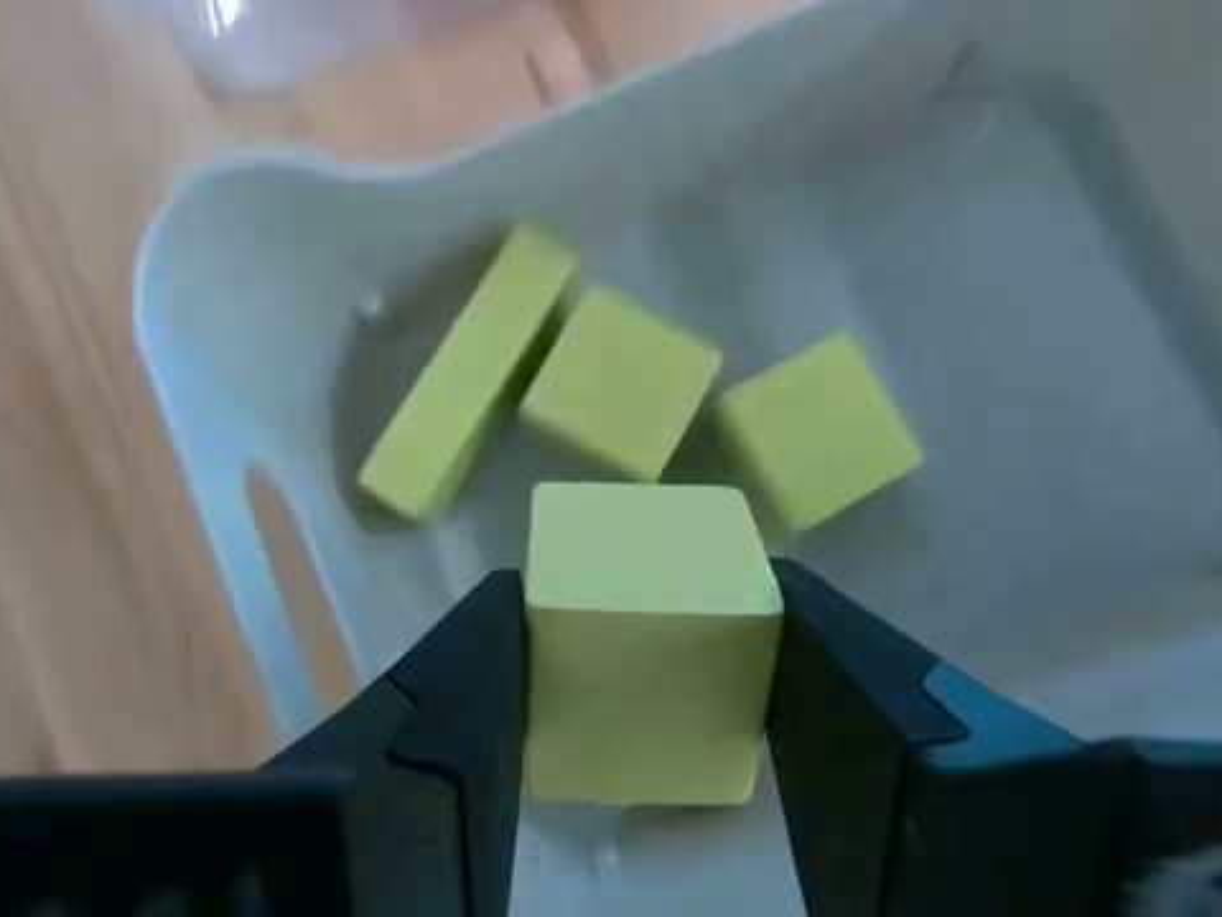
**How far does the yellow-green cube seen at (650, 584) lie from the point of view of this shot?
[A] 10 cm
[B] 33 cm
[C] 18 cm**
[A]

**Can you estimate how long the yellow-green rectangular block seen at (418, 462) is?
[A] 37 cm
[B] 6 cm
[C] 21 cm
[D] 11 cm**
[B]

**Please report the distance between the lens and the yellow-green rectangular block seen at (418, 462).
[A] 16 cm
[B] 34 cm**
[A]

